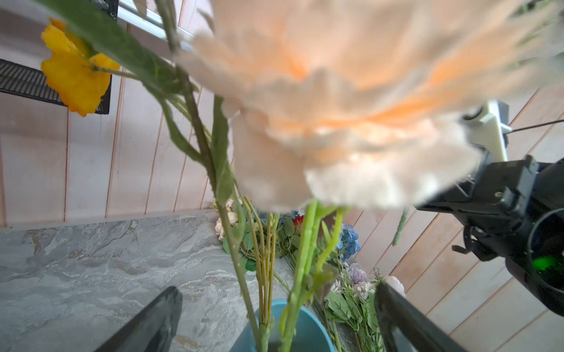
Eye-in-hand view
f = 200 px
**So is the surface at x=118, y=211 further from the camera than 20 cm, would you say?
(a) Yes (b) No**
(a) Yes

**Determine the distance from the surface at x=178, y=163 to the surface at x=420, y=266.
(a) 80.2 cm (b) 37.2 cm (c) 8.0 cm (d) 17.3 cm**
(a) 80.2 cm

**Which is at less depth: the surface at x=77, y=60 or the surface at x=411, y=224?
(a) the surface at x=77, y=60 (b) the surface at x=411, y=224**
(a) the surface at x=77, y=60

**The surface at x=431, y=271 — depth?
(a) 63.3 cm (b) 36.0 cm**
(a) 63.3 cm

